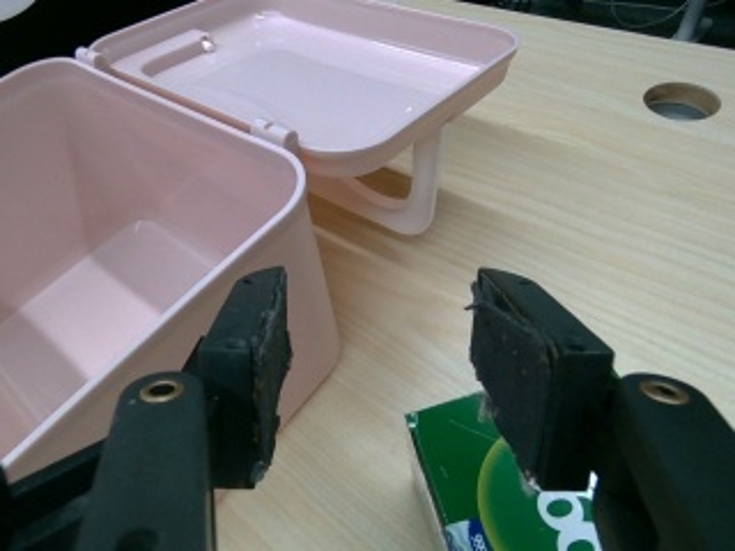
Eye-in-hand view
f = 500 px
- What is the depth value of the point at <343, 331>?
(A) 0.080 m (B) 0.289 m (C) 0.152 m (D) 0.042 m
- (B)
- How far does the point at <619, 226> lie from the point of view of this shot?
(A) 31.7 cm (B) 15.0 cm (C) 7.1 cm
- (A)
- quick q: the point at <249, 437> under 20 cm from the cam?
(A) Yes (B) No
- (A)
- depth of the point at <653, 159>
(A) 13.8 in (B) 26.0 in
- (A)
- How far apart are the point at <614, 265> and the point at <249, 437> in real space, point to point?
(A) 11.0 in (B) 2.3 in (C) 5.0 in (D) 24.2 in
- (A)
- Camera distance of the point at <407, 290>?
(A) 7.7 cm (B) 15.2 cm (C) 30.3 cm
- (C)
